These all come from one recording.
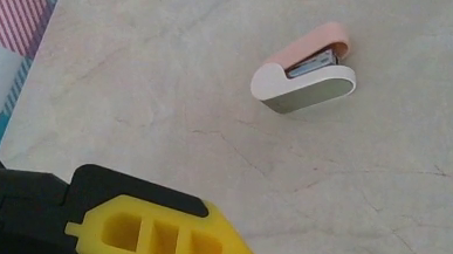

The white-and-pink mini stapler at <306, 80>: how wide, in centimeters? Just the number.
4.2
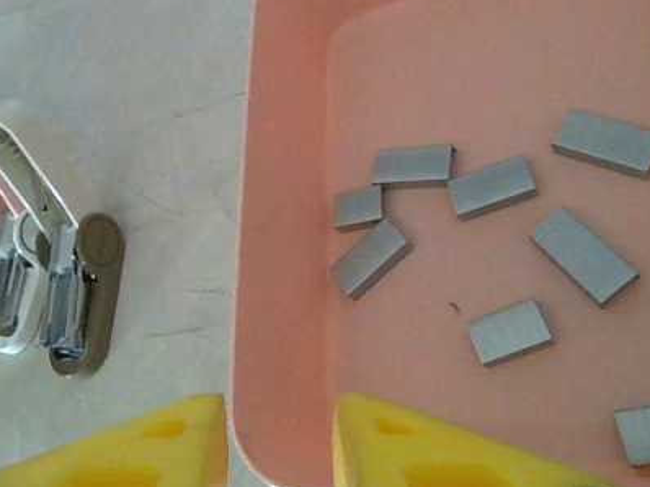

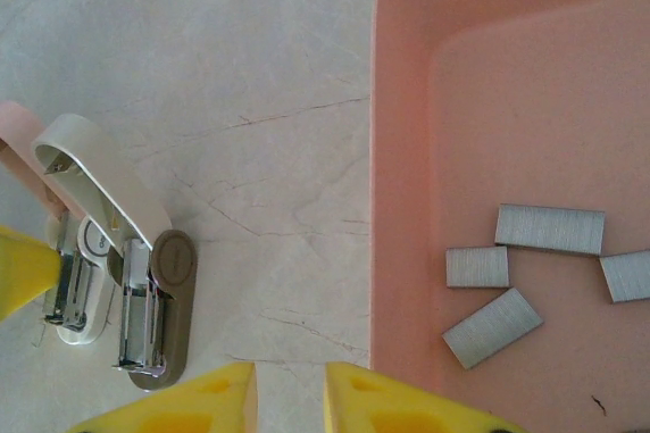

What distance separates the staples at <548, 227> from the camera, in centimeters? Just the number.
12.8
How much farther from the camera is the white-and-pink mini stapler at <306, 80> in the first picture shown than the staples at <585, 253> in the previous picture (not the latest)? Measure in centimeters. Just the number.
10.9
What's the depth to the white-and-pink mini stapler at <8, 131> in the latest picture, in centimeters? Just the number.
16.6
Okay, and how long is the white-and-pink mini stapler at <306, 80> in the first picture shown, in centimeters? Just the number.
6.1
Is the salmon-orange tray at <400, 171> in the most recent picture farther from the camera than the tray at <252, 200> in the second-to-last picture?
no
